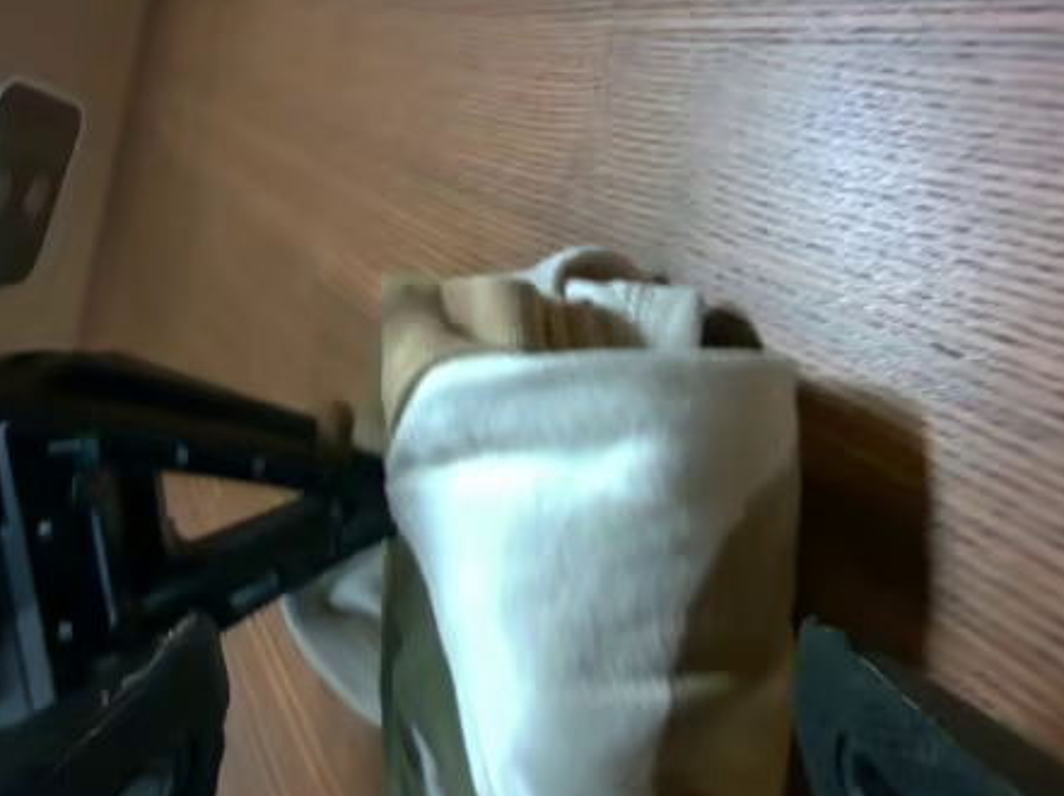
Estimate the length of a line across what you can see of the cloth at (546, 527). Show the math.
True size ≈ 6.8 cm
Edges: (401, 527), (794, 527)
Size in the image = 794 − 401 = 393 px
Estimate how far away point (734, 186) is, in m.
0.15
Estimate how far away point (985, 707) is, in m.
0.11
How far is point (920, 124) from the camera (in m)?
0.12
